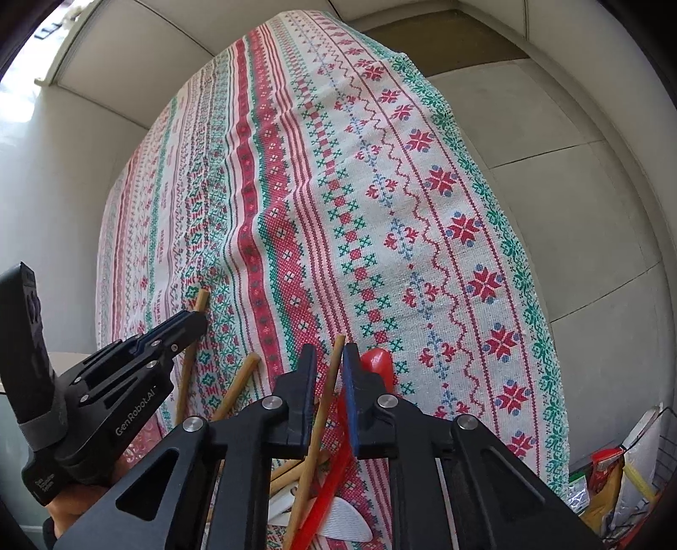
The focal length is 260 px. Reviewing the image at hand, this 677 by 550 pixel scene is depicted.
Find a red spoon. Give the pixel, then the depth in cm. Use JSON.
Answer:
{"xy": [377, 360], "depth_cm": 12.0}

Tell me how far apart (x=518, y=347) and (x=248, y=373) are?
15.6 cm

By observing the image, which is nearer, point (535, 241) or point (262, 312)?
point (262, 312)

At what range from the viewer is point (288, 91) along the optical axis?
0.18 meters

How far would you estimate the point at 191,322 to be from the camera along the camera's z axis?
0.549 ft

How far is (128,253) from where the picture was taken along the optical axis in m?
0.29

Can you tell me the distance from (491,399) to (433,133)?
143 millimetres

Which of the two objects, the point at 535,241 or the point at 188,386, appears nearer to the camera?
the point at 188,386

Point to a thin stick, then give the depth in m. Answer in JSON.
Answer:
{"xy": [330, 381], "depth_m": 0.129}

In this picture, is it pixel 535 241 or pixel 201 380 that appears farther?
pixel 535 241

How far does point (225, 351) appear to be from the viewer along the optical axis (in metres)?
0.17

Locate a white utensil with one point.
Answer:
(347, 523)

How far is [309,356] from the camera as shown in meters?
0.11

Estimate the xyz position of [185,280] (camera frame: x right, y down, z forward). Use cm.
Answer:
(-12.2, -0.4, 19.5)

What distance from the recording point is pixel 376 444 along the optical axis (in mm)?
66

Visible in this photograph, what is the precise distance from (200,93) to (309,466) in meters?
0.46

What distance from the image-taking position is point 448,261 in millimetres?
114

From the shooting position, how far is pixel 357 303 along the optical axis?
0.13 metres

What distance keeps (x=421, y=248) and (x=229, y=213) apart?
0.15 metres

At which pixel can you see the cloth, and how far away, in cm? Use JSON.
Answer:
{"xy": [423, 212], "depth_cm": 12.2}

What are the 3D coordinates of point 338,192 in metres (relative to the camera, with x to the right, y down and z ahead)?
(0.004, -0.054, 0.143)
